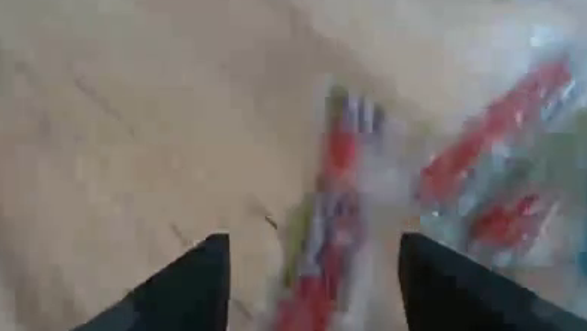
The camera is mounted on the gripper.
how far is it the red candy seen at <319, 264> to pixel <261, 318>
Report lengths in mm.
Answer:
About 20mm.
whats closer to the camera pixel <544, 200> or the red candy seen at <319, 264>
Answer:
Looks like the red candy seen at <319, 264>.
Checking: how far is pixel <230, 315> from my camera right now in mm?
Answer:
Roughly 108mm.
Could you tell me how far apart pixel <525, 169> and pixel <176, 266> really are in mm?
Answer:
Roughly 116mm in a straight line.
